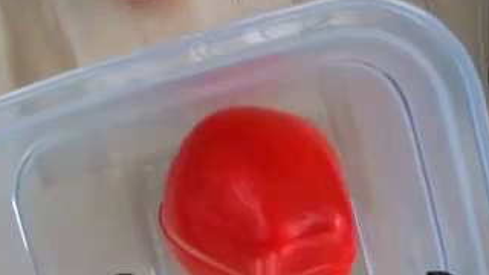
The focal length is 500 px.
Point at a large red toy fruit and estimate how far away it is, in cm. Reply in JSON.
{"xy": [257, 220], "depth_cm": 12.8}
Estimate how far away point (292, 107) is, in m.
0.177
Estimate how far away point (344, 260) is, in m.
0.134
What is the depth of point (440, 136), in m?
0.173
